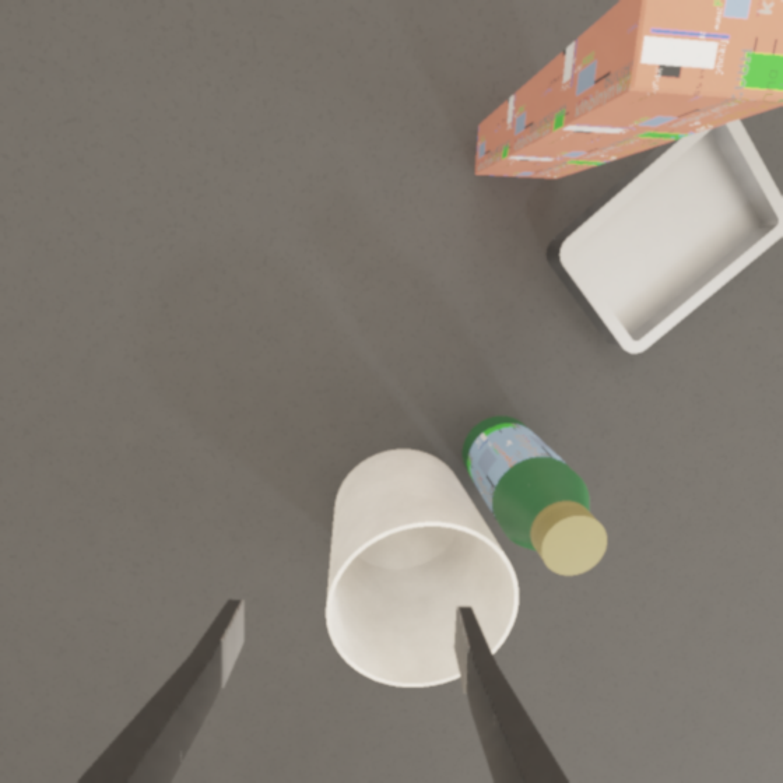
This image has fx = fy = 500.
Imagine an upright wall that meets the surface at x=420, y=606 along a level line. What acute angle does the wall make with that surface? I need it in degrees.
2°
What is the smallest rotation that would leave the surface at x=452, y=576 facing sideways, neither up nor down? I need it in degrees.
2°
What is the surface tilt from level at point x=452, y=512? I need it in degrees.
88°
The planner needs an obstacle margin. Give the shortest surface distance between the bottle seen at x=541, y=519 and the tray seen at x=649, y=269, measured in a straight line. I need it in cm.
7 cm
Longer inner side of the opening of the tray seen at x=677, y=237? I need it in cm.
10 cm
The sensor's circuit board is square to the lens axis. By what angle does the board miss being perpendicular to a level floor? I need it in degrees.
73°
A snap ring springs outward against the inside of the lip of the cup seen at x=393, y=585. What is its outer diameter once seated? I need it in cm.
9 cm
